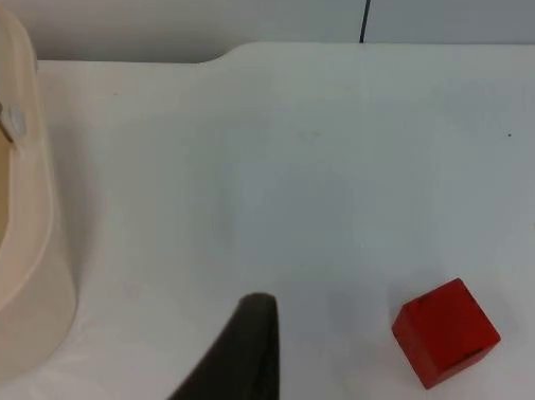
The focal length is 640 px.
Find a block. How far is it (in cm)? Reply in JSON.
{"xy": [446, 332], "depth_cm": 44.1}
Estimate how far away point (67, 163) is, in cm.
56.0
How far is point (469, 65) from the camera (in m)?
0.652
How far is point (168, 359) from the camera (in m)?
0.471
